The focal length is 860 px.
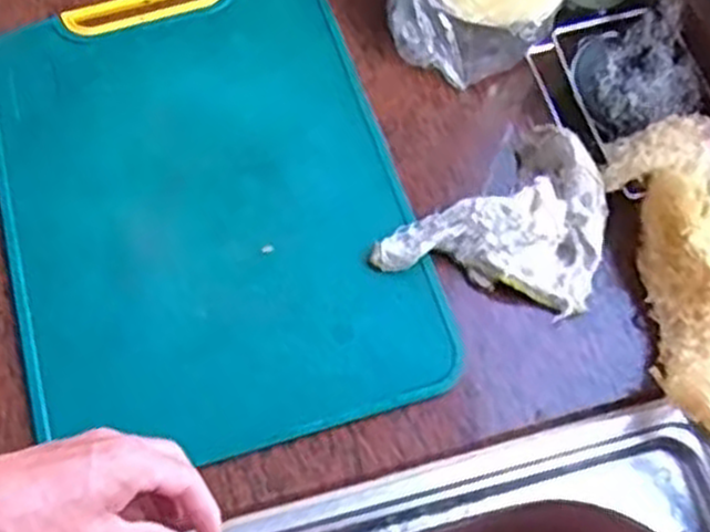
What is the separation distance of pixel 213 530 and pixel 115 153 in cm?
31.9

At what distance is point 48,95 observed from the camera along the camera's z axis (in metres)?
0.693

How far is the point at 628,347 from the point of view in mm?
626

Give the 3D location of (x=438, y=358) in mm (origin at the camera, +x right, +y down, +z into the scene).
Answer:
(56, 64, 611)

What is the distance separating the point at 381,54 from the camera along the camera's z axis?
2.359 feet

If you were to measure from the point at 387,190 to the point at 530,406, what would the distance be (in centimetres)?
18.5

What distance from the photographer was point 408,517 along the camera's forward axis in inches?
23.64

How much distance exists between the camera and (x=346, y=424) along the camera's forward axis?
597mm

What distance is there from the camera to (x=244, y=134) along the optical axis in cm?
67.3

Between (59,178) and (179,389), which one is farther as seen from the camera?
(59,178)

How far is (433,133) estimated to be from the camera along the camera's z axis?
2.270 feet

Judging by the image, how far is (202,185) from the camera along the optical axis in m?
0.665

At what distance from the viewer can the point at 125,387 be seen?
600mm

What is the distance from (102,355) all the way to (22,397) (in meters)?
0.065

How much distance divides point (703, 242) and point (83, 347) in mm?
436

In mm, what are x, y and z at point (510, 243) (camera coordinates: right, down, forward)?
(108, -16, 620)

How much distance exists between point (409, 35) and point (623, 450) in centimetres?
34.5

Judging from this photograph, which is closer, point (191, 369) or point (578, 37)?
point (191, 369)

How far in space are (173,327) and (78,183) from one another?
0.152 metres

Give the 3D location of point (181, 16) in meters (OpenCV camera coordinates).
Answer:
(-0.150, -0.216, 0.716)

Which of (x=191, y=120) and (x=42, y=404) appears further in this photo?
(x=191, y=120)
